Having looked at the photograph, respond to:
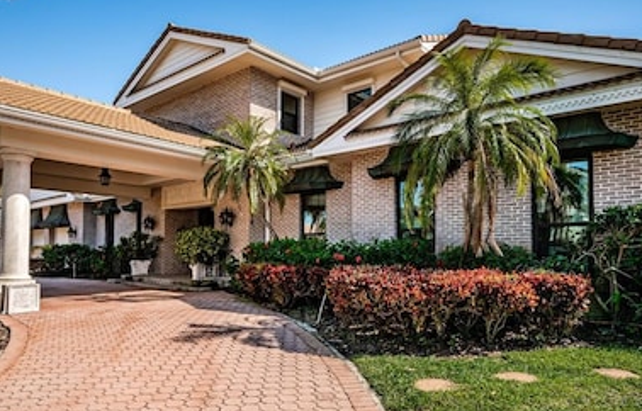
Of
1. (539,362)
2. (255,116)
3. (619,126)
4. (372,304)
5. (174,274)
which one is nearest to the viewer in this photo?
(539,362)

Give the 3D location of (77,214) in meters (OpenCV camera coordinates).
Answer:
(-12.92, 0.53, 23.48)

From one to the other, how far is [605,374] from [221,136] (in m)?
12.1

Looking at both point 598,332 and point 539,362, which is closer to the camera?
point 539,362

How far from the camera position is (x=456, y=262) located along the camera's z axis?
29.1ft

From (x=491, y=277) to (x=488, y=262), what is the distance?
2215 mm

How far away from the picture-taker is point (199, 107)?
1702cm

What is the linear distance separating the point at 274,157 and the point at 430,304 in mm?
7471

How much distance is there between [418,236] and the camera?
10.9 metres

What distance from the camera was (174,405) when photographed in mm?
4387

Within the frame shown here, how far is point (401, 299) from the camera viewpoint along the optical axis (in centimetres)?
628

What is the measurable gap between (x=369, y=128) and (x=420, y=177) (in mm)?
3824

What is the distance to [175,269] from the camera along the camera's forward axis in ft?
56.0

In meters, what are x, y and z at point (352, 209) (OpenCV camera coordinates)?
(0.88, 0.14, 12.24)

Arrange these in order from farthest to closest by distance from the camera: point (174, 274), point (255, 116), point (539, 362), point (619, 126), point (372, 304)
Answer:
1. point (174, 274)
2. point (255, 116)
3. point (619, 126)
4. point (372, 304)
5. point (539, 362)

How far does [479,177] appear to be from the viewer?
7.33m

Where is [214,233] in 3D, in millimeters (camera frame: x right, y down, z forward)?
(-3440, 932, 14333)

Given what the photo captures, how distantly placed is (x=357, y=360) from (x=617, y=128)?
682 centimetres

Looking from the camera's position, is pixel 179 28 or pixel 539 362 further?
pixel 179 28

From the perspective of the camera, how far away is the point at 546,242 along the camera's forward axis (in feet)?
29.8

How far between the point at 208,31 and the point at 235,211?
253 inches

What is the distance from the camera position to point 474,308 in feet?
20.7

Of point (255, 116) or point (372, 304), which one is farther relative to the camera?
point (255, 116)
